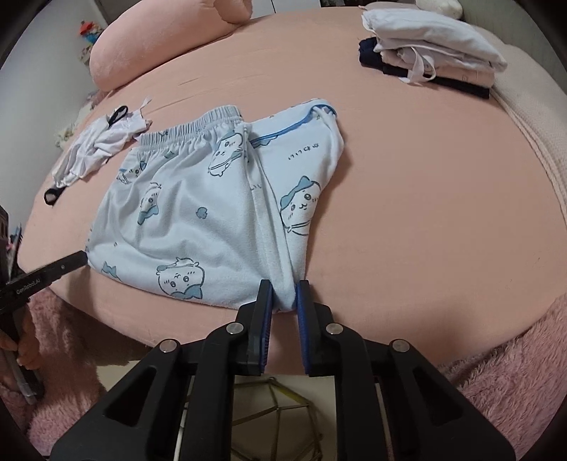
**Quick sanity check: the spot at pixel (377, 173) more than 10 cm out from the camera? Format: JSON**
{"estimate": true}

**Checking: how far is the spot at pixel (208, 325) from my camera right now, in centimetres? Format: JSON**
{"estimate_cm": 13.3}

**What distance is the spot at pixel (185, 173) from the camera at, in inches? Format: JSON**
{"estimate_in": 6.5}

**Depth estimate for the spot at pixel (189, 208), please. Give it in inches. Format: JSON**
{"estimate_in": 5.7}

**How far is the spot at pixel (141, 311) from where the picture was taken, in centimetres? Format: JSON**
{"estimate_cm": 14.9}

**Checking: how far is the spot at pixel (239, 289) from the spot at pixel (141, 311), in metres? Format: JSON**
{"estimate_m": 0.101}

